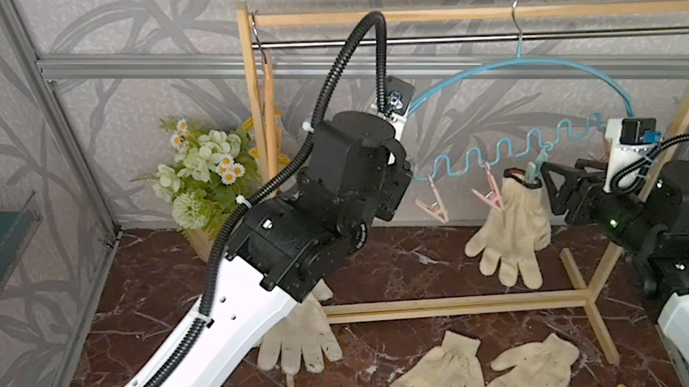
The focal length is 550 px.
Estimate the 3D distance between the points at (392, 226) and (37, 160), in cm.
71.6
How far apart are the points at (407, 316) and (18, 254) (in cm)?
66.6
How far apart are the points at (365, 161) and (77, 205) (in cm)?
89.8
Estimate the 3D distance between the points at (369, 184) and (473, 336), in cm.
62.0
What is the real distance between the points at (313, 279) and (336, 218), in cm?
5.7
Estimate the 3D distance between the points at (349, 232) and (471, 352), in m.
0.583
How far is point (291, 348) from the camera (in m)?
0.847
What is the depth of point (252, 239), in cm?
46.8
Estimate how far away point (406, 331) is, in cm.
105.6
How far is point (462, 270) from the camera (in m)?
1.148
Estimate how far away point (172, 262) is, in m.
1.176
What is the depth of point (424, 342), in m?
1.035
